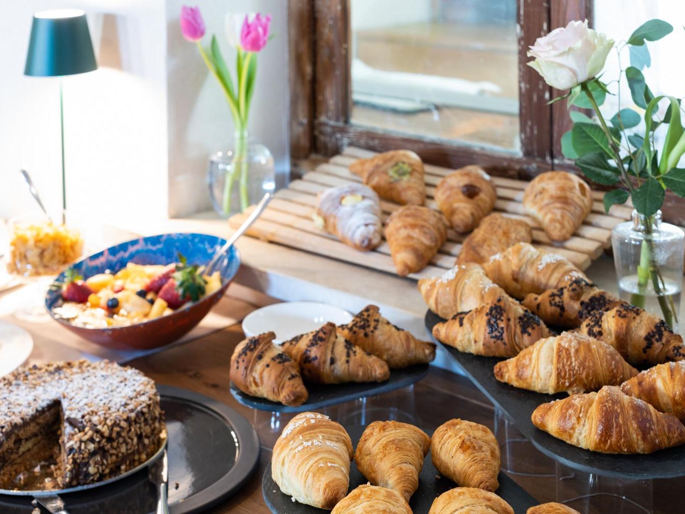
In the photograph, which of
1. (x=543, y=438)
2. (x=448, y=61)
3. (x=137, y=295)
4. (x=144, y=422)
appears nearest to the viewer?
(x=543, y=438)

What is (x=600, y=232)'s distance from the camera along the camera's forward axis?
151 cm

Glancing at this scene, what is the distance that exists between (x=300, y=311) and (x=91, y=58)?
2.47 ft

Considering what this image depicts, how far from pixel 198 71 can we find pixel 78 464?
3.52 feet

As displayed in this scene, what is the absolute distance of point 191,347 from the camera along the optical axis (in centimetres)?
150

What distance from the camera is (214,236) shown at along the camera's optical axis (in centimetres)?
166

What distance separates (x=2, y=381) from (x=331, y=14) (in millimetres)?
1191

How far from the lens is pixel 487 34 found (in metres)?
1.72

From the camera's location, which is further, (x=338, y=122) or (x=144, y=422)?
(x=338, y=122)

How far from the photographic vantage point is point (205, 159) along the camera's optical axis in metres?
1.96

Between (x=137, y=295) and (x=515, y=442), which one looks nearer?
(x=515, y=442)

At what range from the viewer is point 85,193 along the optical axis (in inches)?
83.6

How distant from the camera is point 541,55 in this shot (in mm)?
1034

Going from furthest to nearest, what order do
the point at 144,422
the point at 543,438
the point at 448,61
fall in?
the point at 448,61 > the point at 144,422 > the point at 543,438

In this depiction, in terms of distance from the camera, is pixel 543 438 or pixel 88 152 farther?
pixel 88 152

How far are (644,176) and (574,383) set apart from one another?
0.33 metres

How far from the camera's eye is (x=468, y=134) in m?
1.82

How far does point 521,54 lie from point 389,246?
1.60ft

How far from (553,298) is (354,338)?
297 millimetres

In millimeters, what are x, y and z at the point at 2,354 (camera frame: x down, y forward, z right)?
(168, 1420, -589)

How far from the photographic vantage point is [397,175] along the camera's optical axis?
1.71 meters

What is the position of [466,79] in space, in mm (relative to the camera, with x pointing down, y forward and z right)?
(-386, 1787, 270)

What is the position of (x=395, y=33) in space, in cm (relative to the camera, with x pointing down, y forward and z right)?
(-51, 187, 12)
